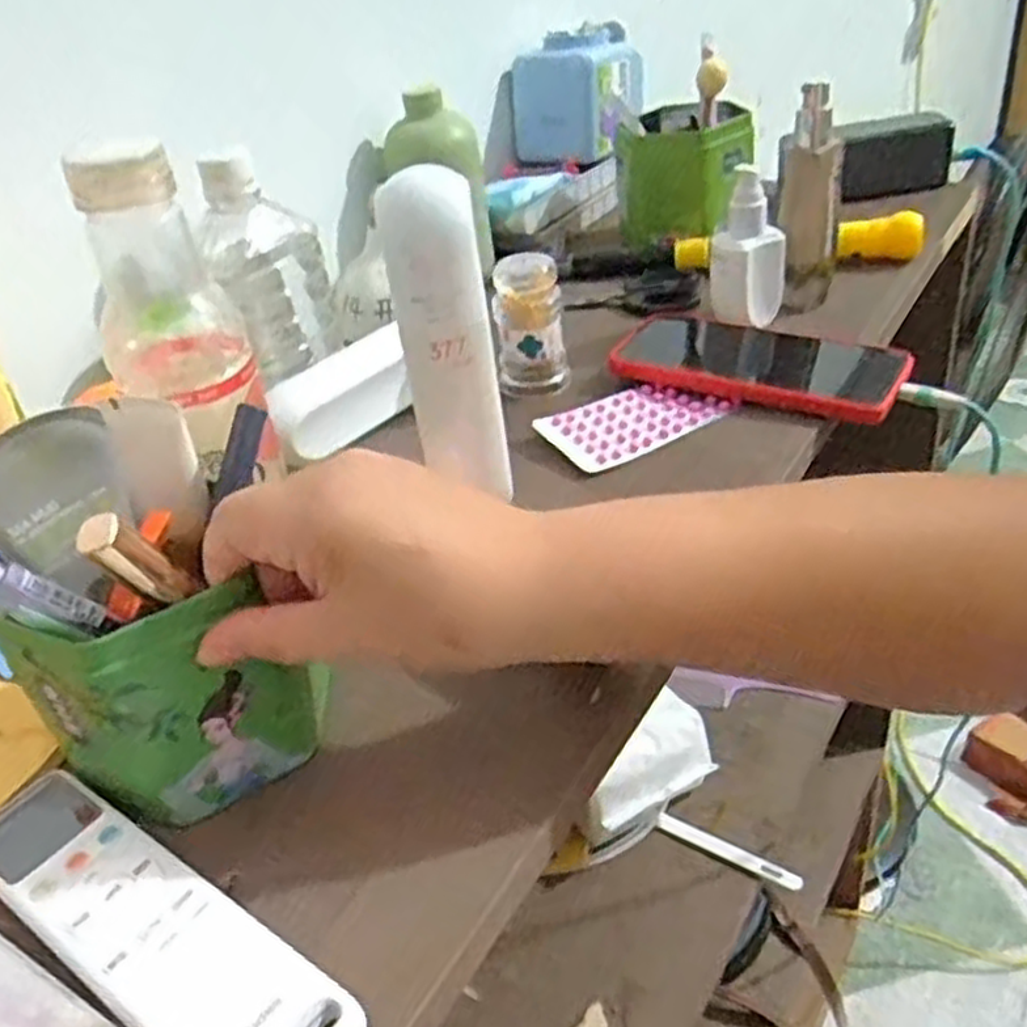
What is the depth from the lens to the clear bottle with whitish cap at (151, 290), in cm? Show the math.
Opposite edges: (66, 158), (212, 478)
Actual size across the view ≈ 15.1 cm
Apparent size = √((212 - 66)² + (478 - 158)²) = 352 px
Focal length ≈ 910 px
Depth = focal length · actual size / apparent size = 910 · 15.1 / 352 = 39.0 cm
